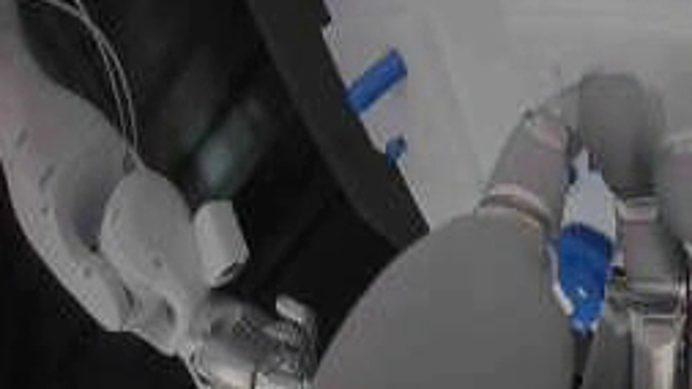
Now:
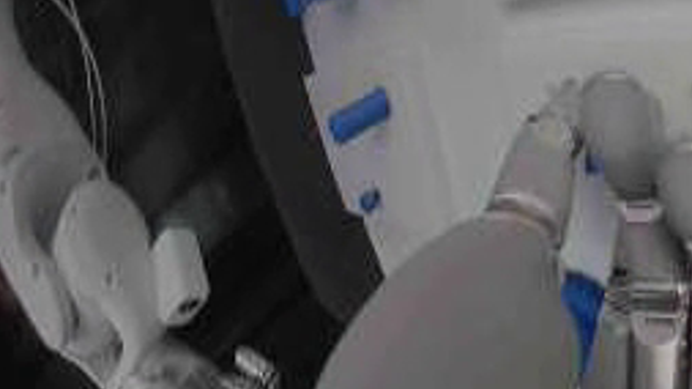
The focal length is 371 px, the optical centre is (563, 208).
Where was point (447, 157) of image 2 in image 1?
[465, 112]
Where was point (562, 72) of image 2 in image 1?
[567, 54]
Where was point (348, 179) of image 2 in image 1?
[374, 125]
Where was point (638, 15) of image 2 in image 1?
[647, 3]
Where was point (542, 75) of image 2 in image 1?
[550, 55]
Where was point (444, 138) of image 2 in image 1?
[461, 95]
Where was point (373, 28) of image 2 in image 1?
out of view
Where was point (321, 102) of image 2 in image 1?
[340, 55]
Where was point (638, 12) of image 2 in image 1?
[647, 0]
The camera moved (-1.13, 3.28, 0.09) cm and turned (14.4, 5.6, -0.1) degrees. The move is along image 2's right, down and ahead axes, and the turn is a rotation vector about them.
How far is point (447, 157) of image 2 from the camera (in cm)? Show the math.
In image 1: (465, 112)
Lens distortion: too large to triangulate
Estimated depth ≈ 21.8 cm
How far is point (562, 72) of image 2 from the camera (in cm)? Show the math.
In image 1: (567, 54)
Lens distortion: too large to triangulate
Estimated depth ≈ 14.7 cm
